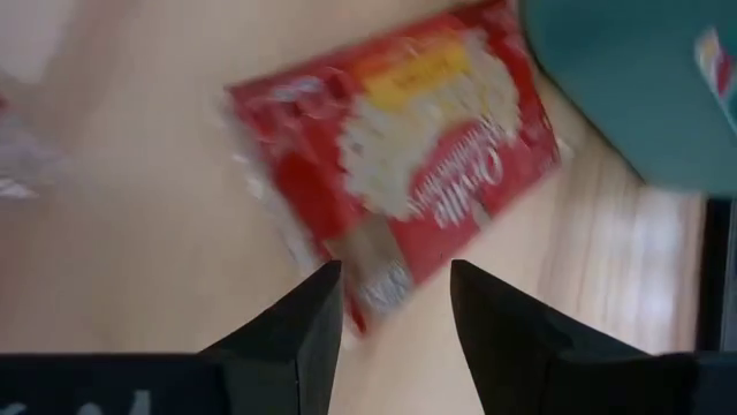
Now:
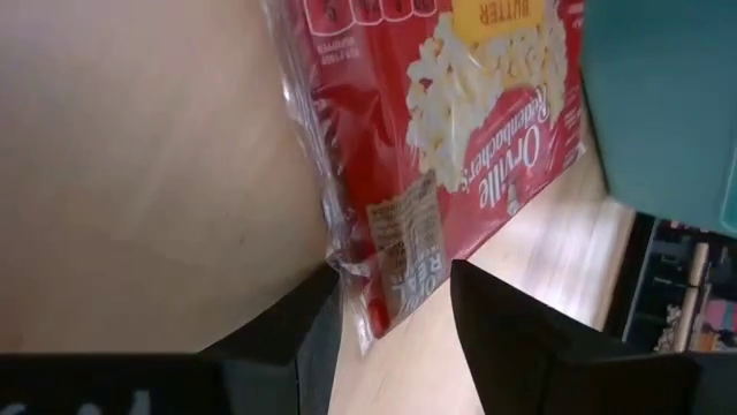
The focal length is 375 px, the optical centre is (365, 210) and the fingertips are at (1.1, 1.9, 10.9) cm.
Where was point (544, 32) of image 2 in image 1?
[474, 75]
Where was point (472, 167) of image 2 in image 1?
[421, 196]
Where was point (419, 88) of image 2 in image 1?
[350, 153]
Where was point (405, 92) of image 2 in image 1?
[339, 159]
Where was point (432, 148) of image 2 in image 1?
[374, 191]
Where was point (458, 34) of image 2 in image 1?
[378, 105]
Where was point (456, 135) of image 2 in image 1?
[396, 177]
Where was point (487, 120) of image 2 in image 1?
[428, 157]
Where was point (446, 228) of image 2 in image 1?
[404, 247]
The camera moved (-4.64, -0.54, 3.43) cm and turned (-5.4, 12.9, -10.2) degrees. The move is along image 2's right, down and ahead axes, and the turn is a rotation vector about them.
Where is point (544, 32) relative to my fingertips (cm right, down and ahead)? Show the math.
In image 1: (474, 75)
Lens distortion: small
Without the rotation = (474, 75) rotated by (5.4, -12.9, 10.2) degrees = (414, 55)
Shift in x = 414 - 544 = -130 px
Pixels from centre = 414 - 365 = 49 px
Depth = (focal length * move right - pixels from centre * move ahead) / shift = (375 * (-4.64) - 49 * 3.43) / (-130) = (-1740 - 168.07) / (-130) = -1908.07 / (-130) = 14.7 cm
Right of the camera = (x - centre x) * depth / focal length = (544 - 365) * 14.7 / 375 = 7.0 cm
Down from the camera = (y - centre y) * depth / focal length = (32 - 210) * 14.7 / 375 = -7.0 cm
From the fingertips = (right, down, depth) - fingertips = (7.0, -7.0, 14.7) - (1.1, 1.9, 10.9) = (5.9, -8.9, 3.8) cm
Between the fingers? no
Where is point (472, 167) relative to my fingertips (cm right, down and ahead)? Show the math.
In image 1: (421, 196)
Lens distortion: small
Without the rotation = (421, 196) rotated by (5.4, -12.9, 10.2) degrees = (341, 163)
Shift in x = 341 - 472 = -131 px
Pixels from centre = 341 - 365 = -24 px
Depth = (focal length * move right - pixels from centre * move ahead) / shift = (375 * (-4.64) - (-24) * 3.43) / (-131) = (-1740 - (-82.32)) / (-131) = -1657.68 / (-131) = 12.7 cm
Right of the camera = (x - centre x) * depth / focal length = (472 - 365) * 12.7 / 375 = 3.6 cm
Down from the camera = (y - centre y) * depth / focal length = (167 - 210) * 12.7 / 375 = -1.5 cm
From the fingertips = (right, down, depth) - fingertips = (3.6, -1.5, 12.7) - (1.1, 1.9, 10.9) = (2.5, -3.4, 1.8) cm
Between the fingers? no
